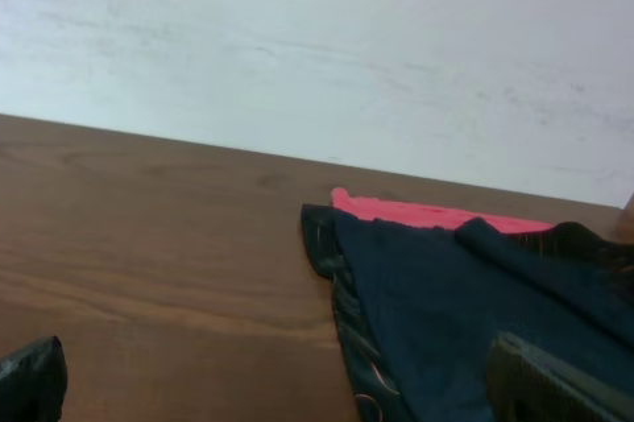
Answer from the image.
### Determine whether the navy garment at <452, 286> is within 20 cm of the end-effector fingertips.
no

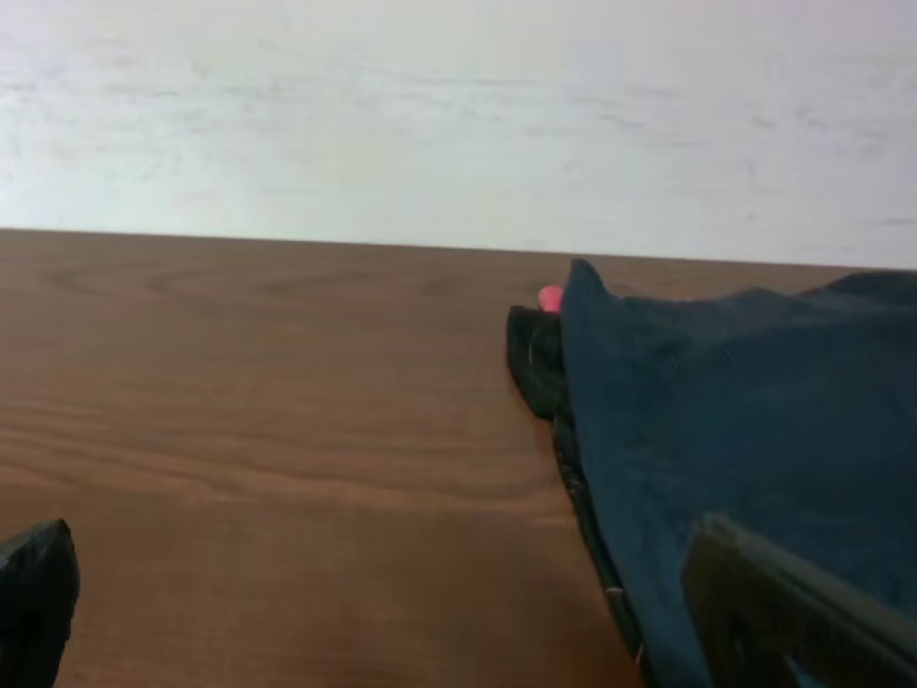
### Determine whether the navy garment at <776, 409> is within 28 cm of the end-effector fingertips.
no

